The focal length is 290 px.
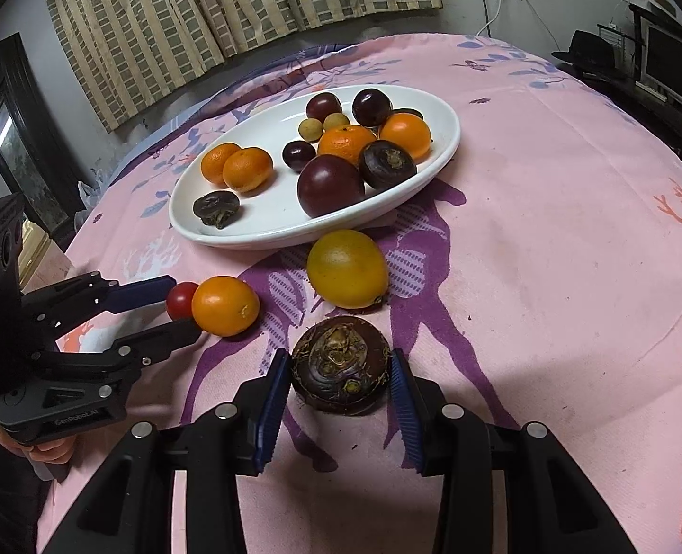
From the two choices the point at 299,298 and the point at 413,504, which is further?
the point at 299,298

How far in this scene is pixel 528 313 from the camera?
118 mm

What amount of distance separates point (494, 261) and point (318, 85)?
413 millimetres

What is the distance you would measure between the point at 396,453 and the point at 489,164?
199 mm

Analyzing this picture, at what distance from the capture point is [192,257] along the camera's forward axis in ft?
0.697

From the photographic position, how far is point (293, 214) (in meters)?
0.199

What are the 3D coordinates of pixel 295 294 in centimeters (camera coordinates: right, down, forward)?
(-2.6, 1.0, 16.5)

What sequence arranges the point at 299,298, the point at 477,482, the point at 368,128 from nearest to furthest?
1. the point at 477,482
2. the point at 299,298
3. the point at 368,128

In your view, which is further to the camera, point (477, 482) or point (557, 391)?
point (557, 391)

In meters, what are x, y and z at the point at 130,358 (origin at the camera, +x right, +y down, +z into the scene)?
(-0.104, 0.039, 0.112)

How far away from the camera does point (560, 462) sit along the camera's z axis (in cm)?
4.7

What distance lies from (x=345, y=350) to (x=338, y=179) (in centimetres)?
9.6

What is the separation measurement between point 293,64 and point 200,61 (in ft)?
1.778

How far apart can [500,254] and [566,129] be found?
0.188m

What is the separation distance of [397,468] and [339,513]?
0.031m

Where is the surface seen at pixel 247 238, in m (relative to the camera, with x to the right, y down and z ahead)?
(-0.050, -0.021, 0.149)

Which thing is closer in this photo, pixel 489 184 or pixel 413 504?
pixel 413 504

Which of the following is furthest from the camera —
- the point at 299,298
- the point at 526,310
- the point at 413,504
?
the point at 299,298

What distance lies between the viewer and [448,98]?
0.277 metres

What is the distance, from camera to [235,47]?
69.8 centimetres

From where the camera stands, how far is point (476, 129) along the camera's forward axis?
0.220 metres

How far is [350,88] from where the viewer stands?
11.25 inches

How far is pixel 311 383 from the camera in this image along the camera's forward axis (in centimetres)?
10.4
